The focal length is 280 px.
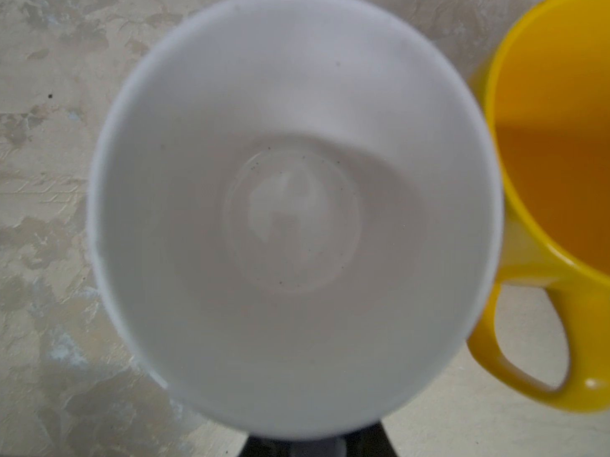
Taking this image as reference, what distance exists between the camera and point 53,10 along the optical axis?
0.192m

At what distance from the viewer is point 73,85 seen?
18.5 cm

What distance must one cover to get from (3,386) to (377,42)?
0.792ft

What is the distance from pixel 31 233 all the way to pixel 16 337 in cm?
5.5

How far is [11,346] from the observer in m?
0.168

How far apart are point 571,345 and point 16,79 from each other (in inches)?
12.25

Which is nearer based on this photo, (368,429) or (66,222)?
(368,429)

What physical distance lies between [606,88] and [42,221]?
281mm

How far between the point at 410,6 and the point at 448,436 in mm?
249

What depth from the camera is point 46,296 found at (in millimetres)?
170

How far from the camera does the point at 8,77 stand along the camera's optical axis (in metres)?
0.187

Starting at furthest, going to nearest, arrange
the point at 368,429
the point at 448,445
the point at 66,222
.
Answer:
1. the point at 66,222
2. the point at 448,445
3. the point at 368,429

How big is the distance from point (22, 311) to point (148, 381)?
0.083 meters

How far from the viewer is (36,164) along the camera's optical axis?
18.0 centimetres

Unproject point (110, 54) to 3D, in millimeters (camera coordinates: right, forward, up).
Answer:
(-127, 187, 108)

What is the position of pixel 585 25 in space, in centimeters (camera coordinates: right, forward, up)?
(8.7, 8.1, 5.9)

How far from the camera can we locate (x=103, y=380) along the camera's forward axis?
164 mm

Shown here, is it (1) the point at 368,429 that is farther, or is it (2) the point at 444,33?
(2) the point at 444,33

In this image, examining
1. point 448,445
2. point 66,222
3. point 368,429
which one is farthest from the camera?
point 66,222

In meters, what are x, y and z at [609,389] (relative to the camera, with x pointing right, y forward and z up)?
(0.085, 0.076, -0.042)

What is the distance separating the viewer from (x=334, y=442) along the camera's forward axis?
0.062 m

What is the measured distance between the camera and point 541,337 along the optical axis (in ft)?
0.514
